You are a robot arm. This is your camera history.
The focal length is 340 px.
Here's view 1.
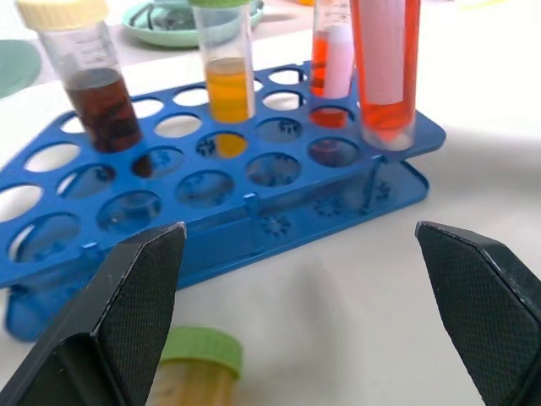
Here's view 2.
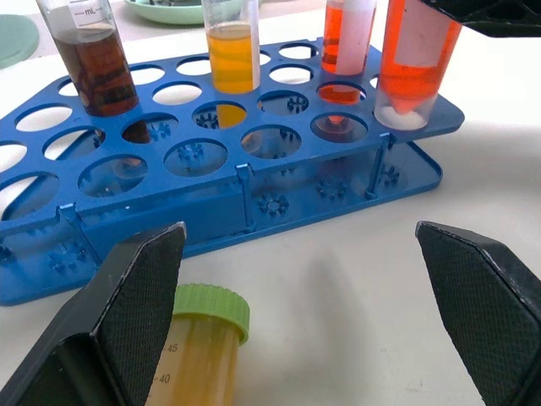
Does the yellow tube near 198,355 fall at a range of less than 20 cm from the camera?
Yes.
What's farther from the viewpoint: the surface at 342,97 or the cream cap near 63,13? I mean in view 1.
surface at 342,97
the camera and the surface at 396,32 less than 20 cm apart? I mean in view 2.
Yes.
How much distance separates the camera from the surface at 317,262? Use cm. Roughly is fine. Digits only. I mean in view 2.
16
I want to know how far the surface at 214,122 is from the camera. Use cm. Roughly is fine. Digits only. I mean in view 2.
20
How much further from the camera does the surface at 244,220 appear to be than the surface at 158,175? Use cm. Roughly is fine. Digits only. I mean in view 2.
2
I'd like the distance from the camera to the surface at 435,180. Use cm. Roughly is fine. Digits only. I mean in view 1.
22
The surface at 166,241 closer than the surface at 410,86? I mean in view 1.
Yes.
